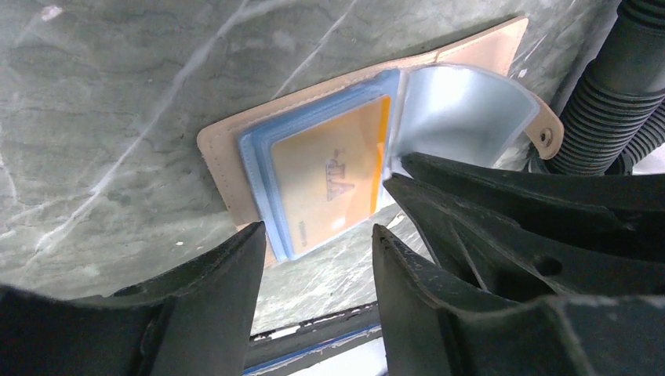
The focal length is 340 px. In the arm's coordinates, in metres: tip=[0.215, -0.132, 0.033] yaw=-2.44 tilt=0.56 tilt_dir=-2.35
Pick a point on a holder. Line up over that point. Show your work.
Holder: pixel (463, 110)
Going straight down, the gripper lands at: (299, 203)
Error right in the image ≈ 0.092 m
Error up in the image ≈ 0.023 m
Image right, in the arm's axes = (cos(yaw), sin(yaw)) = (cos(-2.44), sin(-2.44)) = (-0.764, -0.645)
Image up, in the arm's axes = (-sin(yaw), cos(yaw)) = (0.645, -0.764)
Move = error right × image right + error up × image up = 0.092 × (-0.764, -0.645) + 0.023 × (0.645, -0.764) = (-0.055, -0.077) m
Target = tip + move = (0.215, -0.132) + (-0.055, -0.077) = (0.160, -0.209) m
Distance to move = √((-0.055)² + (-0.077)²) = 0.095 m
Lined up to begin with (within 0.02 m)? 0.095 ≥ 0.02, so no
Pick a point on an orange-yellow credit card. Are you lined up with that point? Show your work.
Orange-yellow credit card: pixel (329, 176)
Going straight down, the gripper lands at: (299, 203)
Error right in the image ≈ 0.017 m
Error up in the image ≈ 0.009 m
Image right, in the arm's axes = (cos(yaw), sin(yaw)) = (cos(-2.44), sin(-2.44)) = (-0.764, -0.645)
Image up, in the arm's axes = (-sin(yaw), cos(yaw)) = (0.645, -0.764)
Move = error right × image right + error up × image up = 0.017 × (-0.764, -0.645) + 0.009 × (0.645, -0.764) = (-0.007, -0.018) m
Target = tip + move = (0.215, -0.132) + (-0.007, -0.018) = (0.208, -0.150) m
Distance to move = √((-0.007)² + (-0.018)²) = 0.019 m
Lined up (within 0.02 m)? 0.019 < 0.02, so yes
